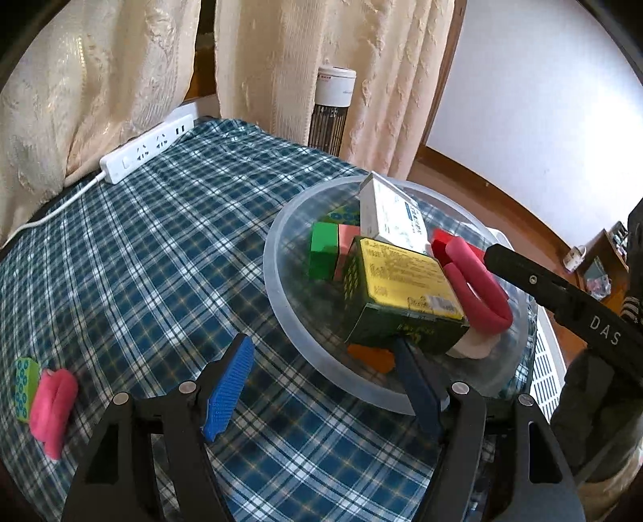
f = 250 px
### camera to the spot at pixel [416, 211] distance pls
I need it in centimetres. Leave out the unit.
21.9

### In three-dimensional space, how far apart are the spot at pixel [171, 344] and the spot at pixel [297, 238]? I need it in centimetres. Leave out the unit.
13.4

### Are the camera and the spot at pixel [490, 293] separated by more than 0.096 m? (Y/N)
Y.

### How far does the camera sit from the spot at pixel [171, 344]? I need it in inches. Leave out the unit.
5.6

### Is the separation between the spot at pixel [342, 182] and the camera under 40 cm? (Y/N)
Y.

